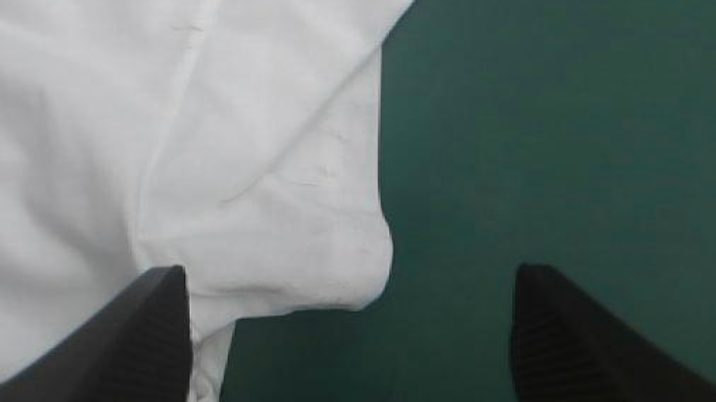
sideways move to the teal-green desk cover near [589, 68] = right 9.9 cm
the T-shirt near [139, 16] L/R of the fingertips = left
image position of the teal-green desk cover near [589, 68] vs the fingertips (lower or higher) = higher
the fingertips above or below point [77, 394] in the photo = above
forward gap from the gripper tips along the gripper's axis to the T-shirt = 17.0 cm
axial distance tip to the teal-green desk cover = 17.0 cm
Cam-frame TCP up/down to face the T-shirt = up
